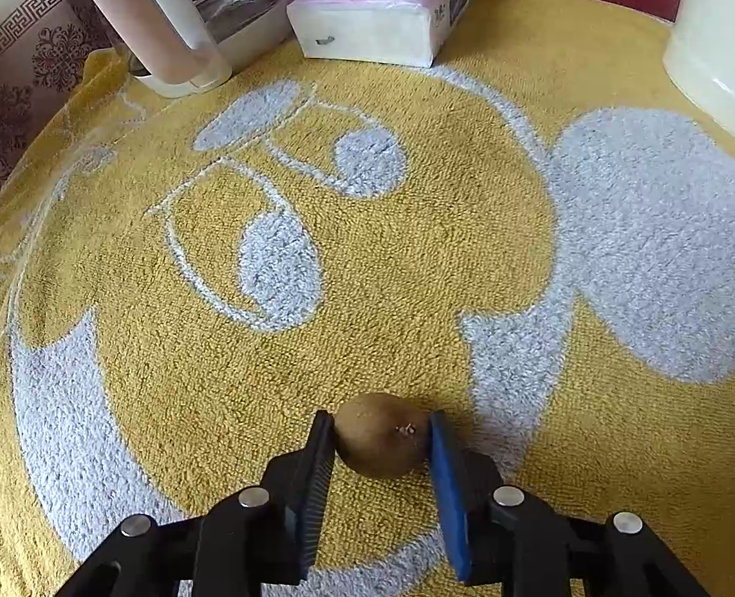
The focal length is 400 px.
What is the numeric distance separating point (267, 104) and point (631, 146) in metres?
0.206

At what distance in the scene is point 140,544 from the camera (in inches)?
2.31

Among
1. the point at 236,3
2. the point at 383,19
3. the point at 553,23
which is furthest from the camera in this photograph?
the point at 236,3

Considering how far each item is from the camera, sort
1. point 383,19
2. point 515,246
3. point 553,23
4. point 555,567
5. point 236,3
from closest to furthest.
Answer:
point 555,567, point 515,246, point 383,19, point 553,23, point 236,3

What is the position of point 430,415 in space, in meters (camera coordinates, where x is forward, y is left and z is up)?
(0.117, -0.019, -0.036)

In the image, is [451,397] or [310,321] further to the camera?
[310,321]

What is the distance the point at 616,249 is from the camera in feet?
0.444

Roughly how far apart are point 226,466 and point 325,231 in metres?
0.102

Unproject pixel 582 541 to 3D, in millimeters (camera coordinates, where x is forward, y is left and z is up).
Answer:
(62, -45, -50)

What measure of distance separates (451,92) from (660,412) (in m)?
0.182

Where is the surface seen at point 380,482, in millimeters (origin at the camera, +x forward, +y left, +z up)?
(120, -4, -60)

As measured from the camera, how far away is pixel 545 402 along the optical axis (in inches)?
4.73

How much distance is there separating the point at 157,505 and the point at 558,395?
0.160 meters

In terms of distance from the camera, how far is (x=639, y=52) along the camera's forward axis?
19.3 centimetres

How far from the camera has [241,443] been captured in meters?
0.135

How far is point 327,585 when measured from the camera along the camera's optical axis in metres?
0.107

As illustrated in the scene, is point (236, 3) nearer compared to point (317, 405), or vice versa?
point (317, 405)

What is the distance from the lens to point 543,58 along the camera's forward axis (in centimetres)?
19.8

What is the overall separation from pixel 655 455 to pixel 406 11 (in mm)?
238

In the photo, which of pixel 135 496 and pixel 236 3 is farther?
pixel 236 3

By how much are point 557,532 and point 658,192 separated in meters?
0.158

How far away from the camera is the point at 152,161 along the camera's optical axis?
0.217 metres

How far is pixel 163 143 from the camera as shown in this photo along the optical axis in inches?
8.83
